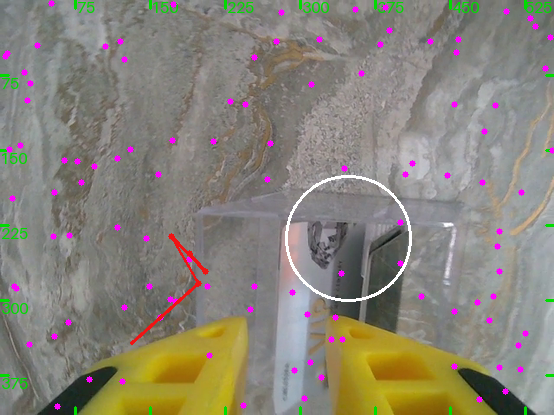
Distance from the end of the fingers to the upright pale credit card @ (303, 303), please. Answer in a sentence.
The Euclidean distance from the gripper fingertips to the upright pale credit card @ (303, 303) is 5.5 cm.
